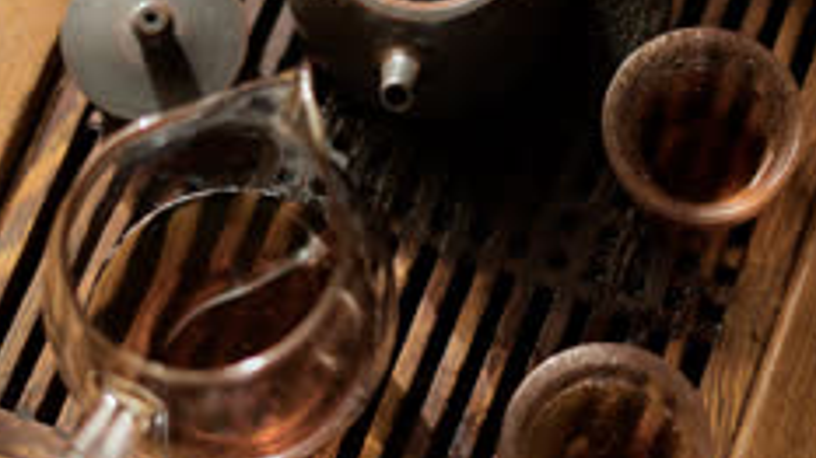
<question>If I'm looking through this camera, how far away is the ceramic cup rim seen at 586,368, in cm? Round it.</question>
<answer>58</answer>
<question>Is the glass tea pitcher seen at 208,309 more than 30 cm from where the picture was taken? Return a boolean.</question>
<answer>true</answer>
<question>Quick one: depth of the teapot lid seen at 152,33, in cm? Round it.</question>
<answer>58</answer>
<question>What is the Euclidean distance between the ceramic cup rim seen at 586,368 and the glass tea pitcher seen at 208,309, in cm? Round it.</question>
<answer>11</answer>
